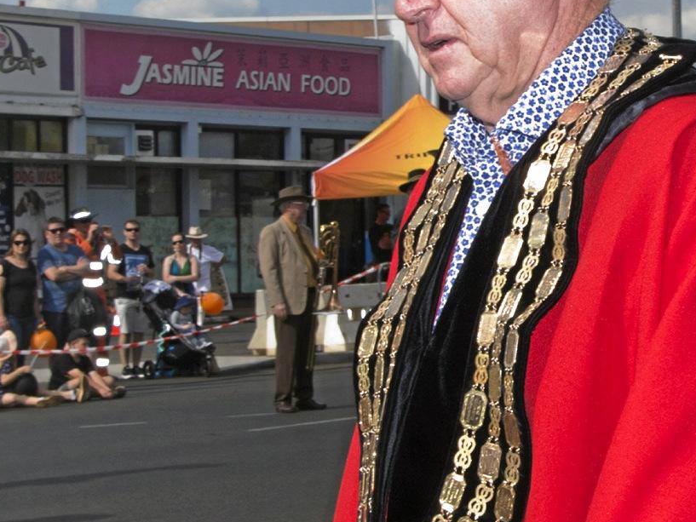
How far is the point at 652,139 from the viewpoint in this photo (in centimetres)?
197

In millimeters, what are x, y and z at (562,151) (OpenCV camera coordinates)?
(226, -116, 2033)

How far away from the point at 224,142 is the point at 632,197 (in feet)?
94.1

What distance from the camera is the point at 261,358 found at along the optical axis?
22.4 meters

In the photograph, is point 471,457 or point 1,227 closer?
point 471,457

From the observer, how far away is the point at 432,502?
2.02 meters

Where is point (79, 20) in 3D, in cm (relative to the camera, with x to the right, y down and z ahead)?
(-374, -338, 2818)

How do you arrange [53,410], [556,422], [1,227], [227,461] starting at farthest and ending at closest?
[1,227], [53,410], [227,461], [556,422]

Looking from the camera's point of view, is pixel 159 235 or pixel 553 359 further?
pixel 159 235

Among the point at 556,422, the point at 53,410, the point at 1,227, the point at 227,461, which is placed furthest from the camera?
the point at 1,227

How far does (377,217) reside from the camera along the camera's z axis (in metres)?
28.8

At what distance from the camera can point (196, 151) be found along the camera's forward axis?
2973 centimetres

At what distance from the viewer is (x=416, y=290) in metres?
2.22

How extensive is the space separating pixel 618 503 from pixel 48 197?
26051 millimetres

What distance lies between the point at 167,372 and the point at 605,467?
18.4 meters

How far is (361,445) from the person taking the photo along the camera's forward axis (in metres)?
2.25

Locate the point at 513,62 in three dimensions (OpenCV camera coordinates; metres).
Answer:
(0.19, -0.23, 2.20)

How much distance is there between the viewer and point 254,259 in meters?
31.5

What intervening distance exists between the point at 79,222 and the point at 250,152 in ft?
33.1

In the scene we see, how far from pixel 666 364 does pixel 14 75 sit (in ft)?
85.5

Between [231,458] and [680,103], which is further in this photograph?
[231,458]

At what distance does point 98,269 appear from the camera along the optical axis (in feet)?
64.0

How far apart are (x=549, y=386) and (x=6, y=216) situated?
2551 cm
